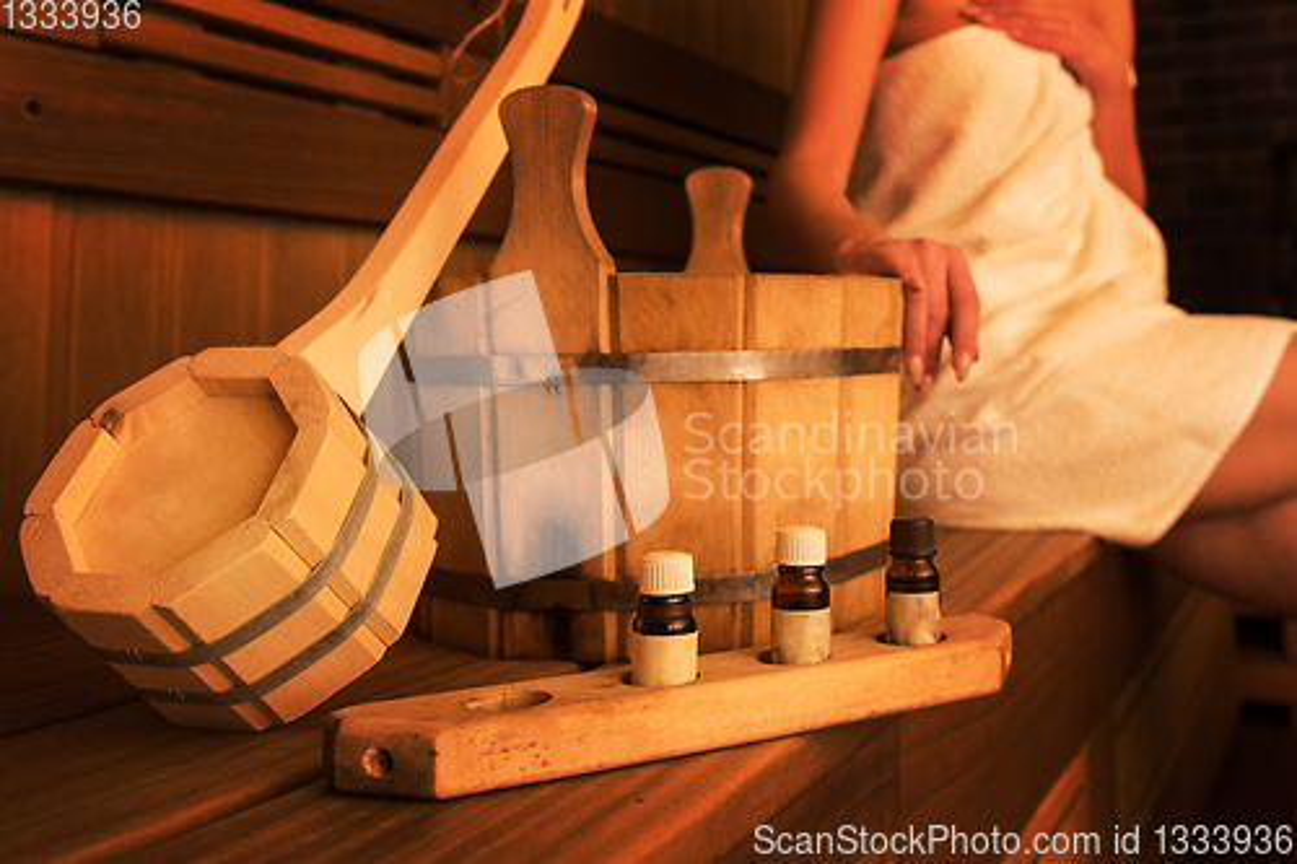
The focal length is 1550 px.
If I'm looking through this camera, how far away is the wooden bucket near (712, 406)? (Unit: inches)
28.0 in, roughly.

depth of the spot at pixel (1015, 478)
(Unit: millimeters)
It's 1056 mm away.

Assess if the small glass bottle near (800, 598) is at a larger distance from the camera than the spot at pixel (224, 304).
No

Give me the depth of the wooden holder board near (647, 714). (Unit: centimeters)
About 61.2 cm from the camera.

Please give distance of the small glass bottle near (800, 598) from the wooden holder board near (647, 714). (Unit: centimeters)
Estimated: 10.0 cm.

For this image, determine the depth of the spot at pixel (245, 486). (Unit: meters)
Around 0.613 m.

